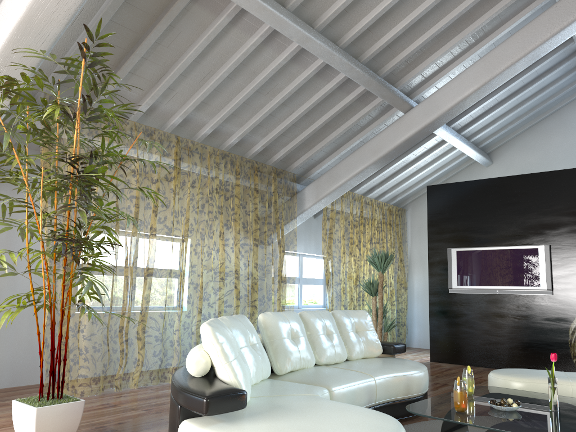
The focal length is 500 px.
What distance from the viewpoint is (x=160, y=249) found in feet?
32.4

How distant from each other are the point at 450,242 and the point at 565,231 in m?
1.48

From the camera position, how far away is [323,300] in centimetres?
896

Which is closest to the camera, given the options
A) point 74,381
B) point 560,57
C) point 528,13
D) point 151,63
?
point 151,63

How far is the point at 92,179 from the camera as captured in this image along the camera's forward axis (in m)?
2.88

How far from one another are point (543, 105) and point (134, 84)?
6297 mm

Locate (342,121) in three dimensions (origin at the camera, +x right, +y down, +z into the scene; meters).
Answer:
(0.70, -1.22, 6.41)

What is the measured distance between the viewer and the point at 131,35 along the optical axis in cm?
420

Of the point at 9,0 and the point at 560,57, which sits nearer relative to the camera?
the point at 9,0

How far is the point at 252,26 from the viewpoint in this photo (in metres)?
4.54

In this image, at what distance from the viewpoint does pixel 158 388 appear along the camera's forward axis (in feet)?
15.7

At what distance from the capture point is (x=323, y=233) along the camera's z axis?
1593cm

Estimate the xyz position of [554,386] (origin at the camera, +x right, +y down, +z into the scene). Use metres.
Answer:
(1.53, 0.98, 2.87)

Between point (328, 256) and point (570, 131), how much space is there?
10553 millimetres

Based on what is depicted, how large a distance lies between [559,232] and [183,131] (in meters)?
4.86

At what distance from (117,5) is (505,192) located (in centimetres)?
544

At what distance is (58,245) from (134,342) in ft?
21.1

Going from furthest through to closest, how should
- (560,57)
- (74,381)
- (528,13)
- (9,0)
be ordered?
1. (74,381)
2. (560,57)
3. (528,13)
4. (9,0)

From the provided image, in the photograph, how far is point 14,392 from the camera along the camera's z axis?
443cm

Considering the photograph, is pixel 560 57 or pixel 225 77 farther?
pixel 560 57

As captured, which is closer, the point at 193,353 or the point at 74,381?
the point at 193,353

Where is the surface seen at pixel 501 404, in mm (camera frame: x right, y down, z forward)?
(1213, 1069, 2835)

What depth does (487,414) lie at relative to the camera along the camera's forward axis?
2731 millimetres
